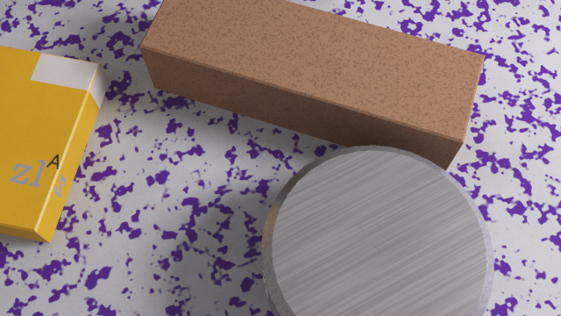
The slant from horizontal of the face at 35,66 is 0 deg.
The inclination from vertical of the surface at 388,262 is 90 deg.
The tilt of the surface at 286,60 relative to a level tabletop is 0 deg.
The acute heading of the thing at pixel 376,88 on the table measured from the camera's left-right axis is 19 deg.
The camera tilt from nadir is 24 deg.
